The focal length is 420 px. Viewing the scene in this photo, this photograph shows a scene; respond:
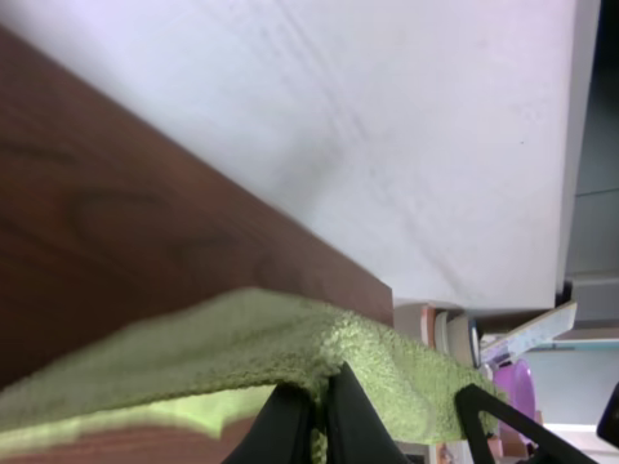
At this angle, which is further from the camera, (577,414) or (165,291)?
(577,414)

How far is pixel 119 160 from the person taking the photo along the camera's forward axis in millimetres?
354

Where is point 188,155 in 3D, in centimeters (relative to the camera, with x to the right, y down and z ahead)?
(-12.4, -7.9, 43.2)

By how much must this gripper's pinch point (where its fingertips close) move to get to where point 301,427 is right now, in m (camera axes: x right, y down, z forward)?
(-0.002, -0.003, -0.030)

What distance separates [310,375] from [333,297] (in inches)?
24.56

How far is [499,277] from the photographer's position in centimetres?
105.9

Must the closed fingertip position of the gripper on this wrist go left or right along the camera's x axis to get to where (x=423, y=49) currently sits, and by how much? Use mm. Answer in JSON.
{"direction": "right", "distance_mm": 102}

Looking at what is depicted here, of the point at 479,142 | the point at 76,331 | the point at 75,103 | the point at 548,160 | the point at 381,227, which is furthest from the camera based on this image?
the point at 381,227

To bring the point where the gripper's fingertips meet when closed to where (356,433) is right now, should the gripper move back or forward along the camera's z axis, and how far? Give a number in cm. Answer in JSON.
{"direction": "back", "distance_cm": 3.4}

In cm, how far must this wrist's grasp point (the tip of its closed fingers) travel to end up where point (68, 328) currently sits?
26.3

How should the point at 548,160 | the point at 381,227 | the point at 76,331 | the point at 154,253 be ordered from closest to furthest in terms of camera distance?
the point at 76,331 < the point at 154,253 < the point at 548,160 < the point at 381,227

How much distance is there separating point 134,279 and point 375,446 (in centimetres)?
33.0

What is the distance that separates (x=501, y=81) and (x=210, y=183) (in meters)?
0.319

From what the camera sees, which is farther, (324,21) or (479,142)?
(479,142)

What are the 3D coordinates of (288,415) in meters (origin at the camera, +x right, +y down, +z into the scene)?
(-0.003, 0.029, 0.067)

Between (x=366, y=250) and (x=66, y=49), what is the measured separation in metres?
0.606

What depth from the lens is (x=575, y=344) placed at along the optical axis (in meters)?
2.088

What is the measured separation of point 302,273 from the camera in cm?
61.7

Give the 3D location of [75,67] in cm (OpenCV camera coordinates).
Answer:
(-18.5, -13.0, 33.2)

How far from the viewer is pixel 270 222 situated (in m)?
0.554

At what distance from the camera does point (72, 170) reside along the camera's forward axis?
0.314 meters

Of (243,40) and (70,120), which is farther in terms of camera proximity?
(243,40)

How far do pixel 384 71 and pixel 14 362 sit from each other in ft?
1.211

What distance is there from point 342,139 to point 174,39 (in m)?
0.212

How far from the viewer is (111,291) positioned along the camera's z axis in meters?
0.328

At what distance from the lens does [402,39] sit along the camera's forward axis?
1.182 ft

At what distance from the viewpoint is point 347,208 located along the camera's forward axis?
0.641 meters
